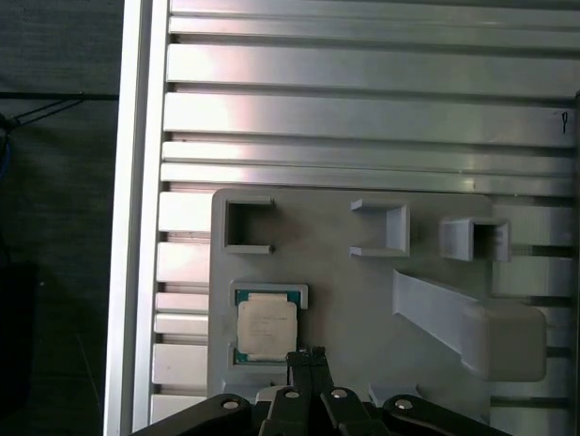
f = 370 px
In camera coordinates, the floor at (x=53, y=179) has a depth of 1164mm.
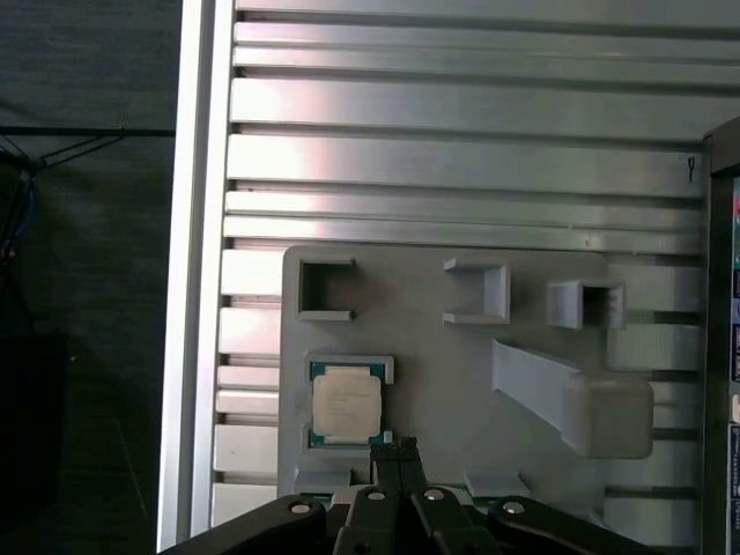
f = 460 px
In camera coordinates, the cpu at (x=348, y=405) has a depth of 288mm.
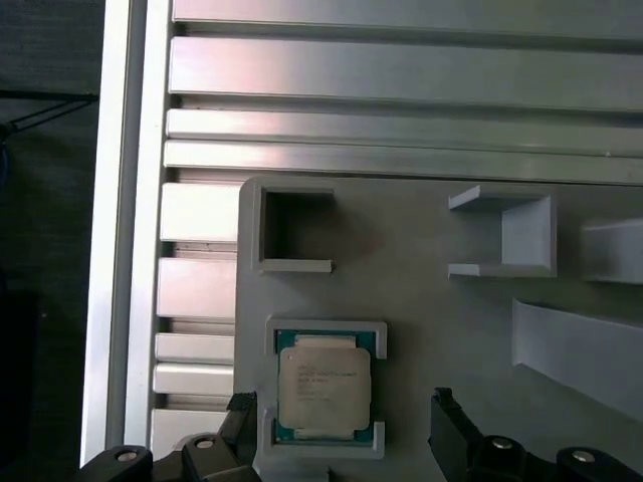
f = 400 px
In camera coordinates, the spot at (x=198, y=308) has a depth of 210mm.
